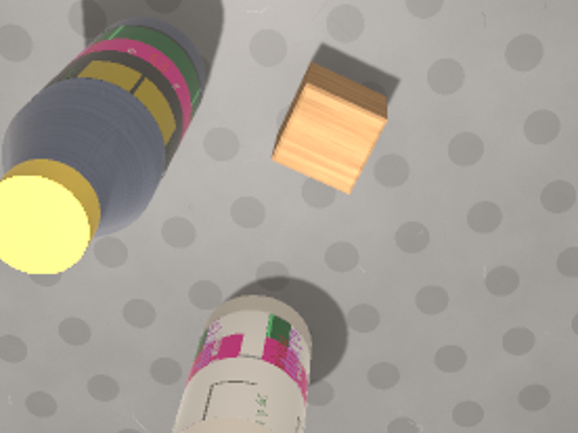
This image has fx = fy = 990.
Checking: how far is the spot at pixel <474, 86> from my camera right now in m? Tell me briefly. Depth: 0.413 meters.
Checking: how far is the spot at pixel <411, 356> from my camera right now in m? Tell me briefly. Depth: 0.466 meters.
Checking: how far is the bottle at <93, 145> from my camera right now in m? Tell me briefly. Depth: 0.298 meters.
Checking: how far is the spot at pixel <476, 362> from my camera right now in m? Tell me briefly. Depth: 0.465 meters.
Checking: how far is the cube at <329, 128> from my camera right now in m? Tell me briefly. Depth: 0.388 meters.
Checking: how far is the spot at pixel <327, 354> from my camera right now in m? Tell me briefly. Depth: 0.469 meters.
